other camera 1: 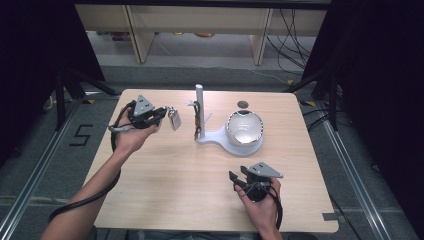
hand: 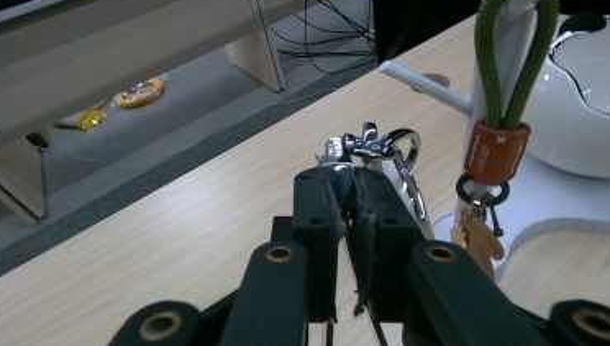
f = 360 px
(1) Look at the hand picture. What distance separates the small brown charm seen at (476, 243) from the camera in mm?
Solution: 212
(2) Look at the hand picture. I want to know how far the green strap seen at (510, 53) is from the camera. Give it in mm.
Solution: 151
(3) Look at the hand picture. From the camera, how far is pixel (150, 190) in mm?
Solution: 1473
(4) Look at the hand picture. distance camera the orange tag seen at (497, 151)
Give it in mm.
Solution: 171
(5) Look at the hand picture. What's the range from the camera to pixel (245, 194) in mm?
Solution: 373
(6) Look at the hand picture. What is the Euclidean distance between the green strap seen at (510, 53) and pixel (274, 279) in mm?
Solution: 147
